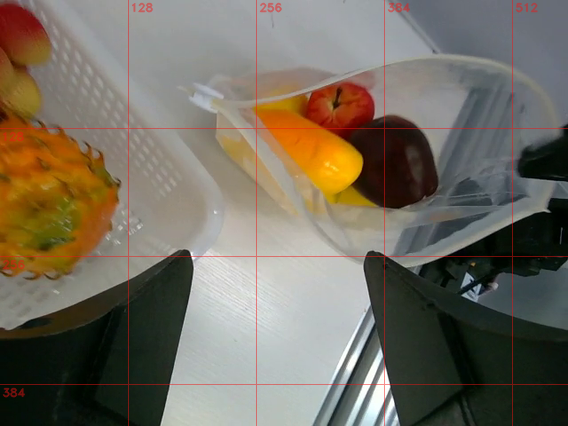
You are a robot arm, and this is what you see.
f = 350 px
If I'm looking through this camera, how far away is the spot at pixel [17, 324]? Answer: ~27.6 cm.
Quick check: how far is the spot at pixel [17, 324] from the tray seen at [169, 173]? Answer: ~17.6 cm.
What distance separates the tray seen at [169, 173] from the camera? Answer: ~26.1 cm.
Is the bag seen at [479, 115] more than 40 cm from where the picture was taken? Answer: Yes.
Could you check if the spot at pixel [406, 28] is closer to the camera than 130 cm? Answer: Yes.
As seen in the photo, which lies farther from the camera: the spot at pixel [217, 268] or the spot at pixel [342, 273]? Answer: The spot at pixel [342, 273].
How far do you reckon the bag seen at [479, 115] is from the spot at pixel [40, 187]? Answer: ~61.1 cm.
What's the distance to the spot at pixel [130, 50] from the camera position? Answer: ~33.9 cm.
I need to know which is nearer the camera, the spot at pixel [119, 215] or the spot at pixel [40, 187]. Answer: The spot at pixel [40, 187].
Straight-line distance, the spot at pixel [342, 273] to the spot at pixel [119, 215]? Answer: ~25.5 cm.
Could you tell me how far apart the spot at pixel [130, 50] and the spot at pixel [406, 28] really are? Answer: ~39.8 cm.
